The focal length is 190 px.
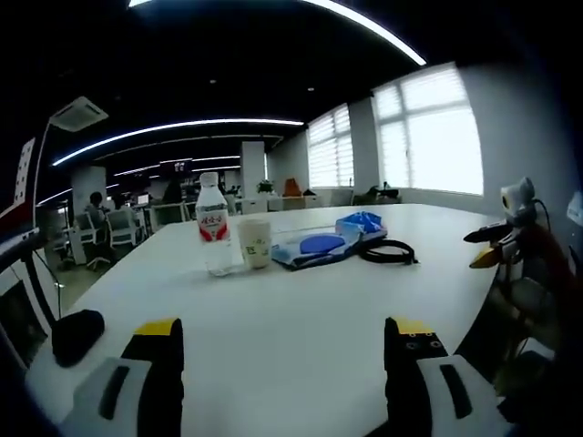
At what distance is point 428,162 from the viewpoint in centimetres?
200.3

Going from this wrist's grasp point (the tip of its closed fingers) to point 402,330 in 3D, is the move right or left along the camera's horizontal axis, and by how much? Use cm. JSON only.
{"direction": "right", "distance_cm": 6.0}

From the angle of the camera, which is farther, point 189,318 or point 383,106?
point 383,106

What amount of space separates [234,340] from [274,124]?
5.854 m

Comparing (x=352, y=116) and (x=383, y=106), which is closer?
(x=383, y=106)

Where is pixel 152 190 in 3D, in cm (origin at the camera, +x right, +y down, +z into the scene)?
(-272.7, -81.3, 312.8)

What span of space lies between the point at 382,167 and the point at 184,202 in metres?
3.154

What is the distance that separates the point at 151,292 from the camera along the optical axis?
0.252 meters

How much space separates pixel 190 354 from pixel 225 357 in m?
0.036

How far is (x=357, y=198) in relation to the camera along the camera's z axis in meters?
2.944

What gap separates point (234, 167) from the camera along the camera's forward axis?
5.850m

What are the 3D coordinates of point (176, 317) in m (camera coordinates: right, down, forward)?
(-0.143, 0.110, 0.199)

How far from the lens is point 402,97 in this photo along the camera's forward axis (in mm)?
2082

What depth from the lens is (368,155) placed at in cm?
309.2

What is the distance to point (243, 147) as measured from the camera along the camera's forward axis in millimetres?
5665

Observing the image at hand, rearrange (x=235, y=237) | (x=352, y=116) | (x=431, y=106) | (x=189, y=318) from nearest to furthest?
1. (x=189, y=318)
2. (x=235, y=237)
3. (x=431, y=106)
4. (x=352, y=116)

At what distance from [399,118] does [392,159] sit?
713 mm

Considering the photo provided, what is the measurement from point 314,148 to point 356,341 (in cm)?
523.5

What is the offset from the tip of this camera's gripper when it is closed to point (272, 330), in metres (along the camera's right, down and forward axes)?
(-0.014, 0.056, 0.062)

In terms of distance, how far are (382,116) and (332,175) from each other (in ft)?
6.220

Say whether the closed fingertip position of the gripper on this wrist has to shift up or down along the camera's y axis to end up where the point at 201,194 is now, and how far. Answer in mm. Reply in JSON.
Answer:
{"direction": "up", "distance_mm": 113}

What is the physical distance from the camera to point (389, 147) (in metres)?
2.653

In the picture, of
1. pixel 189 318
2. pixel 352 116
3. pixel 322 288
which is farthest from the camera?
pixel 352 116

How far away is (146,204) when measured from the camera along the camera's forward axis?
302.9cm

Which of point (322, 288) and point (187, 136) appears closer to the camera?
point (322, 288)

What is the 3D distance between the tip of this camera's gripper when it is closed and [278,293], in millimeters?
147

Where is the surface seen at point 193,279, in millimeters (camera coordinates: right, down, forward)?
(-169, 87, 308)
